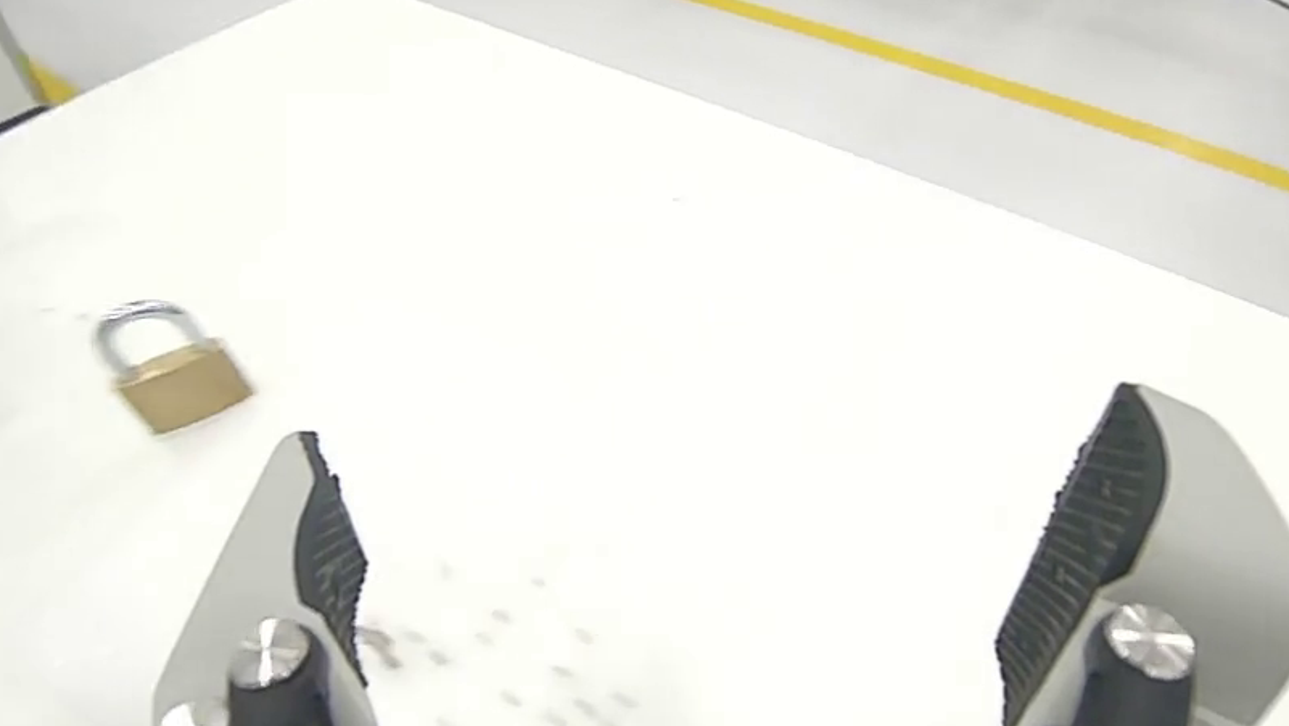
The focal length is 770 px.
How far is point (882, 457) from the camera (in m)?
0.306
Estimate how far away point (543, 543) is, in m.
0.285
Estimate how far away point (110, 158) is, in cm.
48.0
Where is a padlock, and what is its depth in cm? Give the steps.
Pixel: (185, 383)
Edge pixels: (116, 386), (209, 339)
Size in pixels = √((209 - 116)² + (386 - 339)²) = 104 px
True size ≈ 4.3 cm
Depth = focal length × true size / size in pixels = 770 × 4.3 / 104 = 31.8 cm
